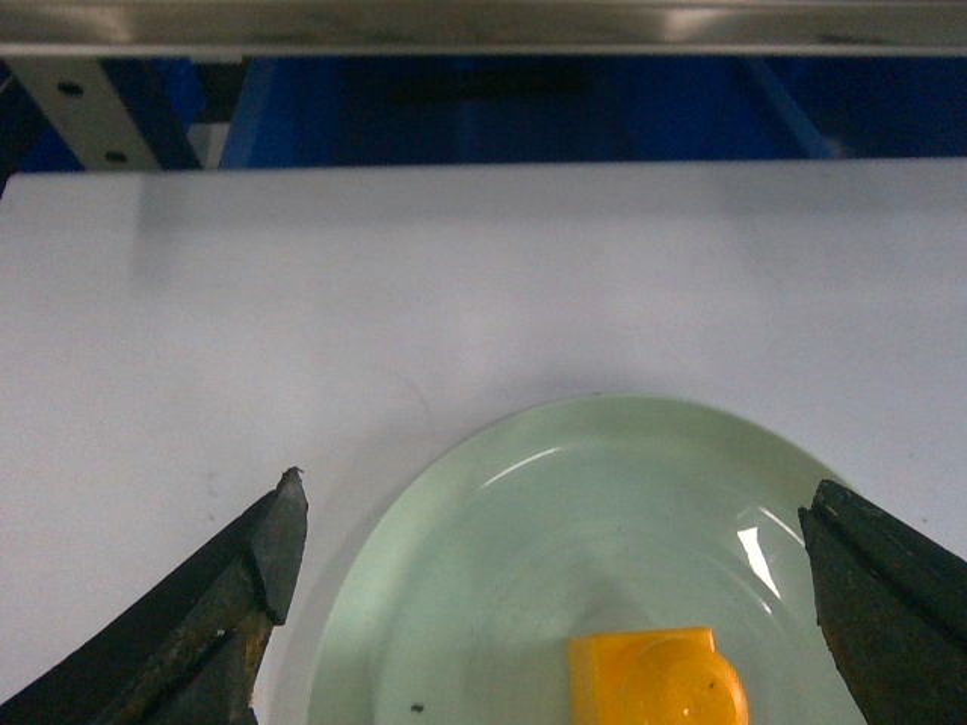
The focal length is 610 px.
- Which way along the left-right axis of the frame is the pale green plate at column 593, row 514 from the hand? Return JSON.
- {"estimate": "right"}
- If the robot picked up the pale green plate at column 593, row 514 and carried it over to the yellow block at column 659, row 675, would it move up or down in the image? Return JSON.
- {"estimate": "down"}
- Lateral alignment with the yellow block at column 659, row 675: which direction should the gripper move? Return JSON.
- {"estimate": "right"}
- If a person carried the yellow block at column 659, row 675 to the pale green plate at column 593, row 514, would they be moving it farther from the camera or closer to the camera? Return JSON.
- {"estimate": "farther"}
